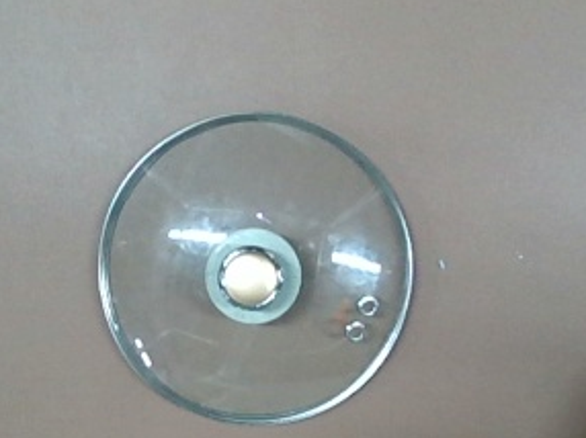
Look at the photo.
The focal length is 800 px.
Is the lid at (255, 269) more than 140 millimeters wide, edge to edge? (yes/no)
Yes
So how far away from us is the lid at (255, 269) in this picture?
Somewhere near 558 millimeters.
